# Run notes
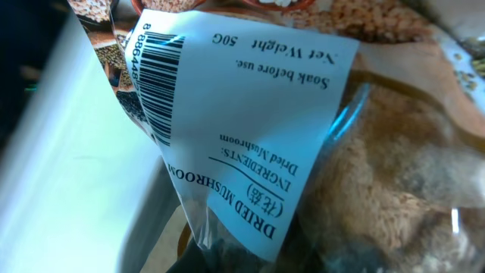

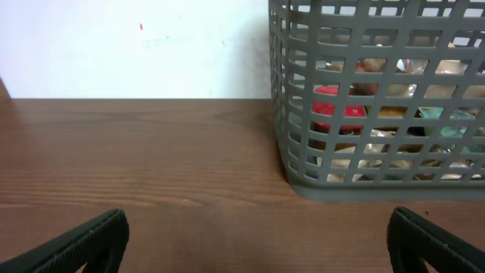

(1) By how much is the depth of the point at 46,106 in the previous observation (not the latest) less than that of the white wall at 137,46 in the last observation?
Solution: 8.1 inches
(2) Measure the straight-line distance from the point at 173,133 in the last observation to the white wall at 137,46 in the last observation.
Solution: approx. 9.4 inches
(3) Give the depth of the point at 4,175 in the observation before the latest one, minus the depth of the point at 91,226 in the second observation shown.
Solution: 10.5 inches
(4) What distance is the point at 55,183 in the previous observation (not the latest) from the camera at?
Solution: approx. 13.4 inches
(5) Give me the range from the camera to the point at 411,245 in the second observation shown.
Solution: approx. 3.1 inches
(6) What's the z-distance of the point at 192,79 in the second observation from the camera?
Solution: approx. 23.5 inches
